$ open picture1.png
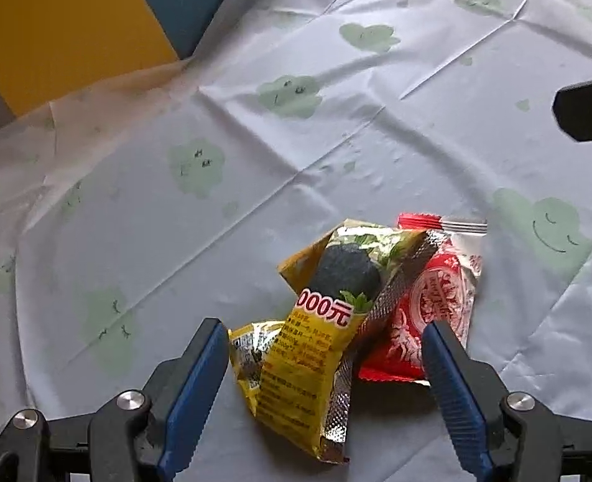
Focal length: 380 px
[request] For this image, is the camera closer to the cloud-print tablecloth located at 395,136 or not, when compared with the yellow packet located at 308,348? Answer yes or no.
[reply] no
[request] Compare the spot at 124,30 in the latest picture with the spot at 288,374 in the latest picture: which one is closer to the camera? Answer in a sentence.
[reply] The closer one is the spot at 288,374 in the latest picture.
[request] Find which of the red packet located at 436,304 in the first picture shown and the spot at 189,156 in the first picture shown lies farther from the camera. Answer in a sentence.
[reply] The spot at 189,156 in the first picture shown is further away.
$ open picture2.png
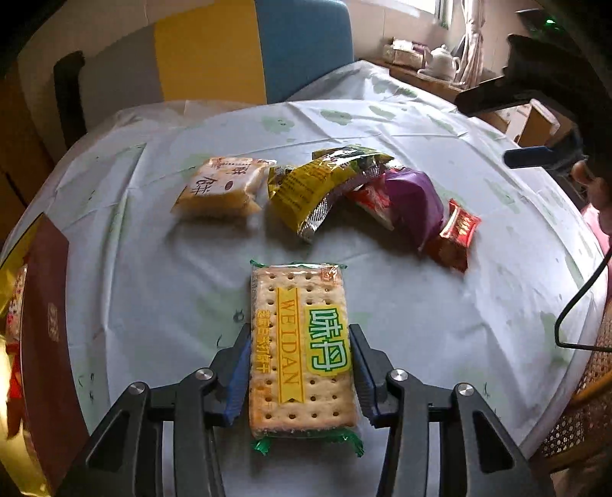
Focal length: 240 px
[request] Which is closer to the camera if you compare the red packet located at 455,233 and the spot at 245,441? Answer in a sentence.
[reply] It's the spot at 245,441.
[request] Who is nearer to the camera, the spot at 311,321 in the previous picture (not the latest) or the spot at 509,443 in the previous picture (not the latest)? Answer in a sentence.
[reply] The spot at 509,443 in the previous picture (not the latest) is nearer.
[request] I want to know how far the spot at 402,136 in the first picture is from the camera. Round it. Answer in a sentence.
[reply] I'd estimate 24 cm.
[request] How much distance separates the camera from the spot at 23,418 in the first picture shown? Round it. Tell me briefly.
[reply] Approximately 7 cm.
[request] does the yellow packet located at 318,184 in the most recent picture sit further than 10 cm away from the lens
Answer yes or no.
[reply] yes
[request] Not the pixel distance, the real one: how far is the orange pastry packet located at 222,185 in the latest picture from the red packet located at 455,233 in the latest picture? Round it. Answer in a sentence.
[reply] It comes to 19 cm.
